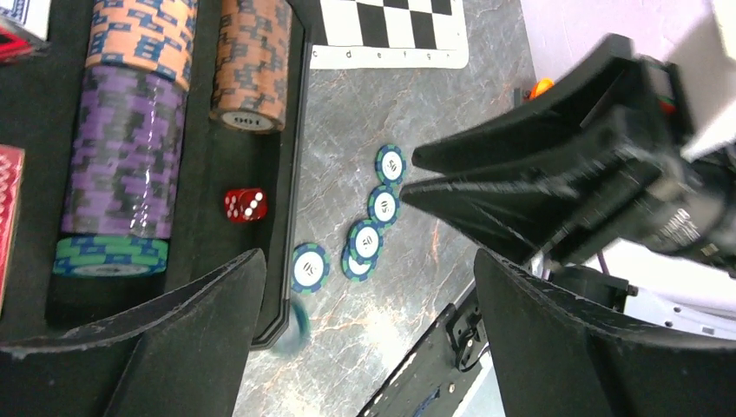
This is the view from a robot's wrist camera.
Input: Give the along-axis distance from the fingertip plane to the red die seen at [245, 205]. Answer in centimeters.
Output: approximately 5.2 cm
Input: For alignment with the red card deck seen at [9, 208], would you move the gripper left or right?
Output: left
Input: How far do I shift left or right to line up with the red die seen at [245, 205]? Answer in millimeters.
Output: left 68 mm
